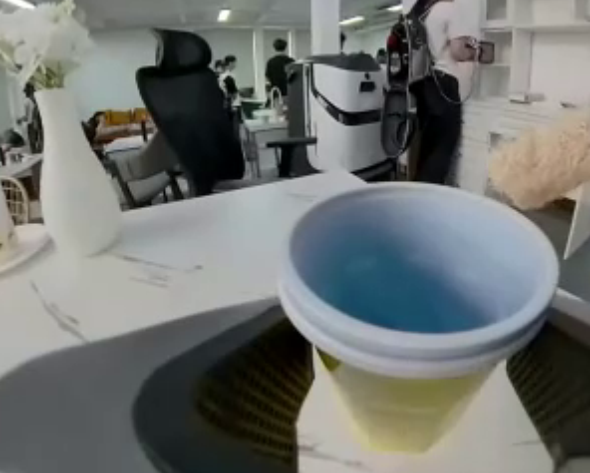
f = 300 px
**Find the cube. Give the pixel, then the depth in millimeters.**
I don't see a cube.

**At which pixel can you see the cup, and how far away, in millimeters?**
(413,284), 100 mm

